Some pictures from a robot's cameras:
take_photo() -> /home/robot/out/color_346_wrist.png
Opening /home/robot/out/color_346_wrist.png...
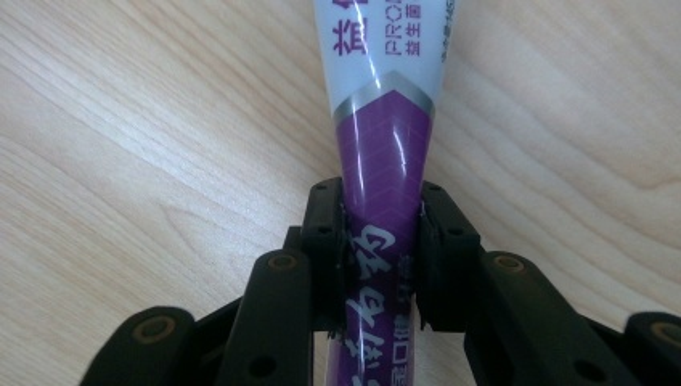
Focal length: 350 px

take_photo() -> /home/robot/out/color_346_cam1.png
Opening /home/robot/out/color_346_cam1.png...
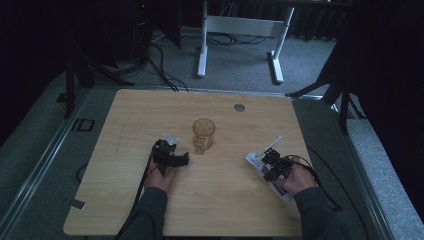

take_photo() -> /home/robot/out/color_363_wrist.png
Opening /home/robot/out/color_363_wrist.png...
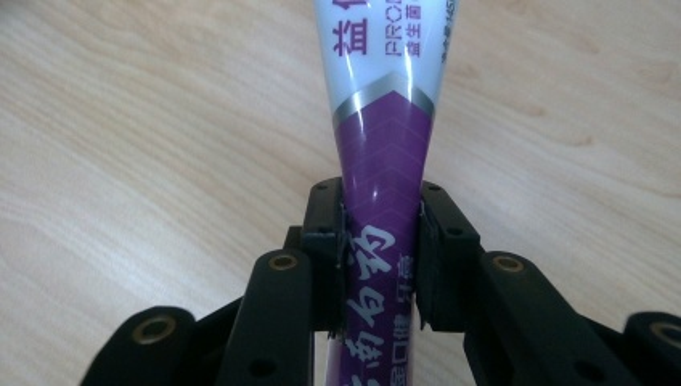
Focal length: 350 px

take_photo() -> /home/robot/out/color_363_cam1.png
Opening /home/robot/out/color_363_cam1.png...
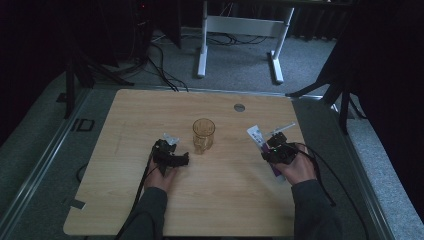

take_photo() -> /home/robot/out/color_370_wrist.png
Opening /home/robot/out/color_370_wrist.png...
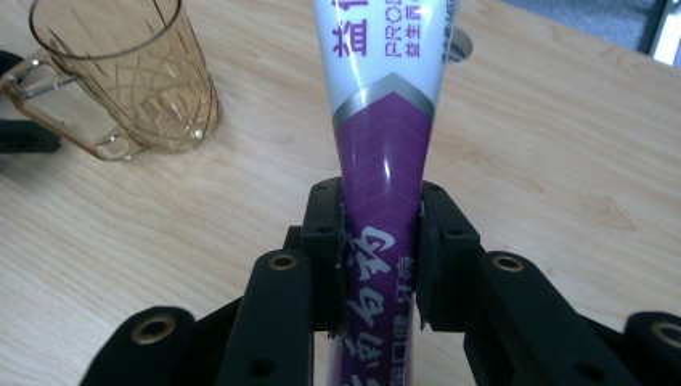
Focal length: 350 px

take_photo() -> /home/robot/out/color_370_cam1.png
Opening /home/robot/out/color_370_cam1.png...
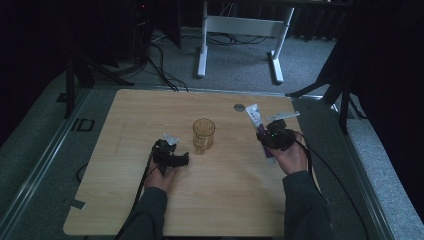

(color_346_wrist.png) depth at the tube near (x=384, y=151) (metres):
0.082
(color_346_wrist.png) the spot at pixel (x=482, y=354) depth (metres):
0.070
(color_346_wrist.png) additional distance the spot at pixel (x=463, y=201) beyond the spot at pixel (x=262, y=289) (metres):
0.070
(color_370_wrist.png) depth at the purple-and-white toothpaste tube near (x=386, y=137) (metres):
0.082
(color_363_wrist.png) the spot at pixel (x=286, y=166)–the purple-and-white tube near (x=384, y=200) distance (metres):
0.123
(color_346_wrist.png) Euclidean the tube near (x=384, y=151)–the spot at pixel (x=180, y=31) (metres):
0.091
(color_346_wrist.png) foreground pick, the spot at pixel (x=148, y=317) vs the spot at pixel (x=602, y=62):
spot at pixel (x=148, y=317)
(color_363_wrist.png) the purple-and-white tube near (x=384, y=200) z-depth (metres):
0.084
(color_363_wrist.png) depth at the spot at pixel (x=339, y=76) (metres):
0.082
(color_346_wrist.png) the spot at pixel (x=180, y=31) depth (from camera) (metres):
0.122
